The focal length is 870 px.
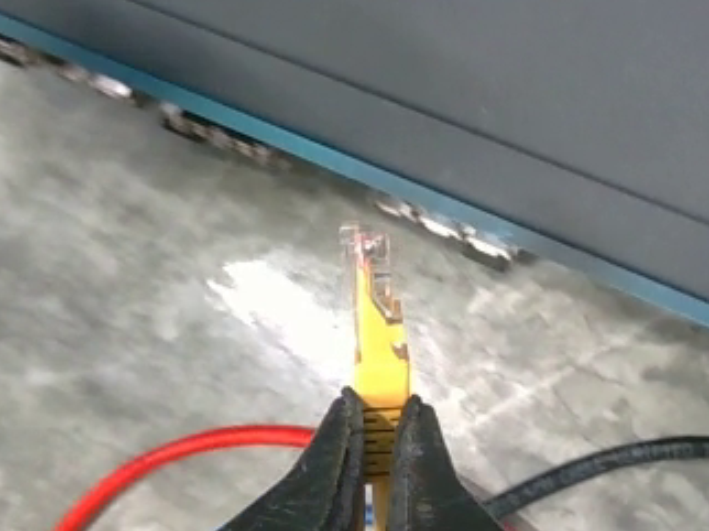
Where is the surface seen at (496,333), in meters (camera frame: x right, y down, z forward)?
(0.041, 0.020, 0.245)

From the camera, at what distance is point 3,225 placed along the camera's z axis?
29.7 centimetres

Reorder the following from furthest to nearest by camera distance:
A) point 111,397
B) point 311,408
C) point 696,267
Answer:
point 111,397
point 311,408
point 696,267

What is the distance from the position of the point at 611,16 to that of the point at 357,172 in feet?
0.226

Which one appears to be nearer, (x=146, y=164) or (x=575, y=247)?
(x=575, y=247)

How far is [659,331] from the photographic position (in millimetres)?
230

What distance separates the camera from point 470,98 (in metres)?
0.204

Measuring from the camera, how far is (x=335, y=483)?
4.07 inches

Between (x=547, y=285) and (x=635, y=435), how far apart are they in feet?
0.157

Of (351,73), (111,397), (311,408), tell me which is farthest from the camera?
(111,397)

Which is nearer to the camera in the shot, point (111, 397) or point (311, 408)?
point (311, 408)

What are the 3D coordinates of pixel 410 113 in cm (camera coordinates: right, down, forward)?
(1.4, -3.6, 20.8)

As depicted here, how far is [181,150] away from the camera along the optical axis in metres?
0.277

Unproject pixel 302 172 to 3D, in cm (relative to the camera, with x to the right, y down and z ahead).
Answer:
(-1.5, -2.7, 26.4)

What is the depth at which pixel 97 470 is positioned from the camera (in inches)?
11.22

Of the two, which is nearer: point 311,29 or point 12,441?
point 311,29

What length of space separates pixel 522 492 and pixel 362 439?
5.01 inches

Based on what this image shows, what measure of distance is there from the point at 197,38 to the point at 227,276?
2.98 inches

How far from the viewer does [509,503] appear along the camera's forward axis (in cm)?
23.5

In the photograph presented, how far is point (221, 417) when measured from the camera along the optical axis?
271 millimetres

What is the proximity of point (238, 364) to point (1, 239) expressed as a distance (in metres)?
0.095

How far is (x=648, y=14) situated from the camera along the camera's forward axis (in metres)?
0.192

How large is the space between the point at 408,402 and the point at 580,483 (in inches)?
4.61
